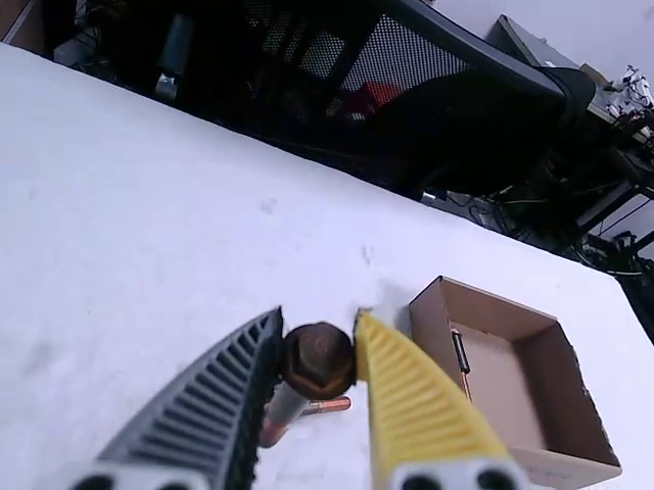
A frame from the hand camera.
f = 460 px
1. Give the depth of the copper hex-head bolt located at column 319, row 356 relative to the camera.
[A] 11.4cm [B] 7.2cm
A
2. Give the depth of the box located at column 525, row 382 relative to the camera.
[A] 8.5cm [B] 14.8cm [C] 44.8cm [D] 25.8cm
C
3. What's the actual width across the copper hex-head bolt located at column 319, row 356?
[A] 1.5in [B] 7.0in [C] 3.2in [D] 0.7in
D
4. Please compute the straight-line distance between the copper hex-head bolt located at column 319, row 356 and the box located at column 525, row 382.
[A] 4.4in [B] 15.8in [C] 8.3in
B
